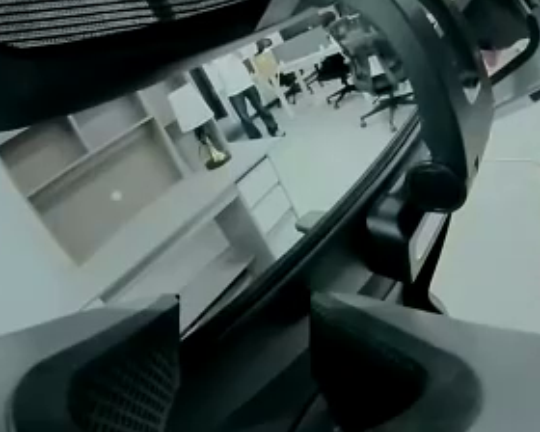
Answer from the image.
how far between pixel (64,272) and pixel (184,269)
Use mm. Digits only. 546
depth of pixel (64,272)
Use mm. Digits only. 1010
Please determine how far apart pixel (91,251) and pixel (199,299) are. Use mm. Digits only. 514
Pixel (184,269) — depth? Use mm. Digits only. 1393
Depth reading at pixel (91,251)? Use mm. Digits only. 1114
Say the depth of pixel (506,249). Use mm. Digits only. 1163
